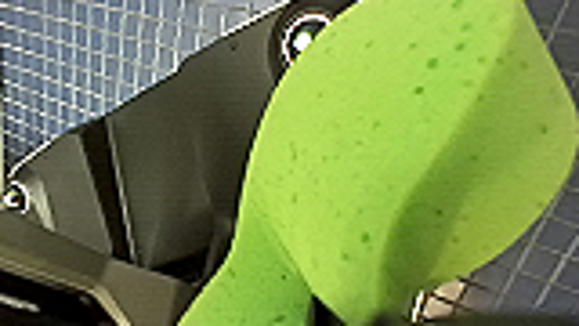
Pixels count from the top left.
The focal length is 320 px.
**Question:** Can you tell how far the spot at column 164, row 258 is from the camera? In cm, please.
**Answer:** 44 centimeters

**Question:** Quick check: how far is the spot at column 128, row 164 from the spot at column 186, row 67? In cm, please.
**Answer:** 20 centimeters

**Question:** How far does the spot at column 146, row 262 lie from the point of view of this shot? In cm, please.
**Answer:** 46 centimeters

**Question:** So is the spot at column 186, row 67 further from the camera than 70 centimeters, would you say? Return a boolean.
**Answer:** False

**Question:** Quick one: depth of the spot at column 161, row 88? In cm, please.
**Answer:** 44 centimeters

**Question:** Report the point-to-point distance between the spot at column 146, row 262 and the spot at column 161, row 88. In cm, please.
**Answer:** 25 centimeters

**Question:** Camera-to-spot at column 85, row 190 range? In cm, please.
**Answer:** 45 centimeters

